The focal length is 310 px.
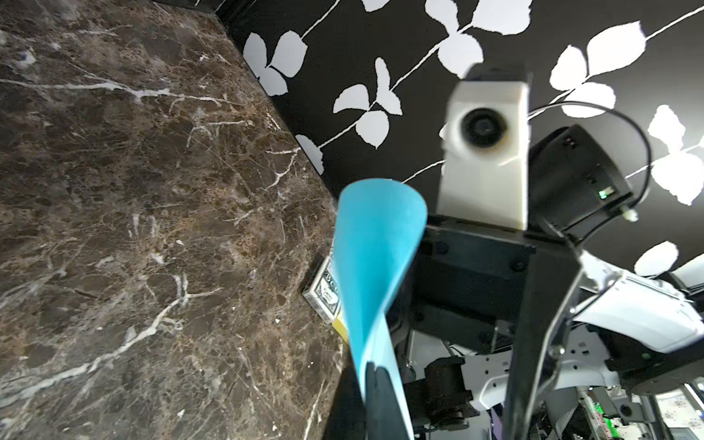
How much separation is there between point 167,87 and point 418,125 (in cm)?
46.8

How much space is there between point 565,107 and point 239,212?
62.5 cm

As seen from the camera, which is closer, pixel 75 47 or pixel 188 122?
pixel 75 47

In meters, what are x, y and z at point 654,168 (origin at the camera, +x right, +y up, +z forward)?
(0.593, 0.095, 0.565)

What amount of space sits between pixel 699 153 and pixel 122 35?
0.98 m

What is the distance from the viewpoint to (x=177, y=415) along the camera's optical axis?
303mm

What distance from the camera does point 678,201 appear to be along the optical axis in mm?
575

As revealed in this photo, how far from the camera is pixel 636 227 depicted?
61.8 cm

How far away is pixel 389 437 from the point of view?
0.07 meters

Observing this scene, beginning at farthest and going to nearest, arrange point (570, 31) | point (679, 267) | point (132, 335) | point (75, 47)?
point (679, 267) > point (570, 31) > point (75, 47) > point (132, 335)

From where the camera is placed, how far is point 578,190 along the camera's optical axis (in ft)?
0.59

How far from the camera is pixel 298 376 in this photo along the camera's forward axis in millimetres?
428

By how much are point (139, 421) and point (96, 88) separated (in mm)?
336

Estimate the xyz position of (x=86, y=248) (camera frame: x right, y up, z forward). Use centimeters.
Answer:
(-24.2, -2.4, 30.0)

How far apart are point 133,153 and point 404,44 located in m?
0.51

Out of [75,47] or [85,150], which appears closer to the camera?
[85,150]

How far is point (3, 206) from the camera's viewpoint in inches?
10.48

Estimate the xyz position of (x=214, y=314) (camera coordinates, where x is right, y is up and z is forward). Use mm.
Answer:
(-157, -101, 371)

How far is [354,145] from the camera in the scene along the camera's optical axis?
73.6cm

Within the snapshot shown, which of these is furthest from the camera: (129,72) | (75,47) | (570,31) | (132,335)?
(570,31)

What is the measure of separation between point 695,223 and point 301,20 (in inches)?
35.63

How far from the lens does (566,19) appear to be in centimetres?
51.7

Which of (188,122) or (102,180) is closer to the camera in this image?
(102,180)
